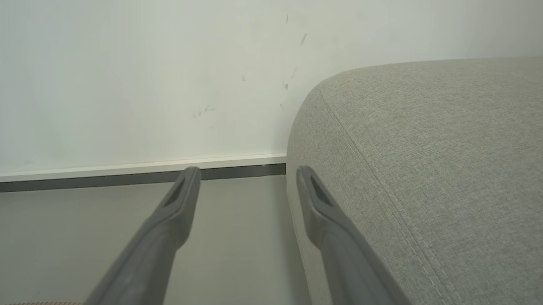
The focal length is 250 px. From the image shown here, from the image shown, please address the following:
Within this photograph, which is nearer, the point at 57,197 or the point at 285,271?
the point at 285,271

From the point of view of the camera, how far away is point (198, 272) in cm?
44.7

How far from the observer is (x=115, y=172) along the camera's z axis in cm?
58.6

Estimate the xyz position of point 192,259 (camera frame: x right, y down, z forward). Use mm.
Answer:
(-160, 216, 467)

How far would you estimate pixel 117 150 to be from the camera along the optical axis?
56.3 cm

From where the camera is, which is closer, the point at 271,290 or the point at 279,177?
the point at 271,290

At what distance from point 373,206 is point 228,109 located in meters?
0.41

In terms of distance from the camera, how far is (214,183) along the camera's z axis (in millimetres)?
631

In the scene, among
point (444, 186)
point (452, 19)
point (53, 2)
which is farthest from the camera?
point (452, 19)

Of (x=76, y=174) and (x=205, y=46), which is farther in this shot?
(x=76, y=174)

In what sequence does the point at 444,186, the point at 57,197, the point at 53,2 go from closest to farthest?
the point at 444,186, the point at 53,2, the point at 57,197

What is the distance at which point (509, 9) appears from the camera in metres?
0.47

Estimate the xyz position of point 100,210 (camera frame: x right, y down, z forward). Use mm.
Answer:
(-418, 140, 553)

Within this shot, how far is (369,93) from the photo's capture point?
0.29 metres

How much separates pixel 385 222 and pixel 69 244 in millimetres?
622

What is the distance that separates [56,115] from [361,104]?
615 millimetres

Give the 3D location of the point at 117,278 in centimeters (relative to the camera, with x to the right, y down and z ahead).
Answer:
(-4.0, 3.3, 5.8)

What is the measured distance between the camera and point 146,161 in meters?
0.59

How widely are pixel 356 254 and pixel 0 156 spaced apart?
2.765 ft

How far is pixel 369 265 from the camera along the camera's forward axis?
6.5 centimetres

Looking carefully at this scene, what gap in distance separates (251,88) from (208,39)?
0.402ft

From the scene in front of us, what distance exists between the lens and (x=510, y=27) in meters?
0.49

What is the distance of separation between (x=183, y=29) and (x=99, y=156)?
37.8 cm
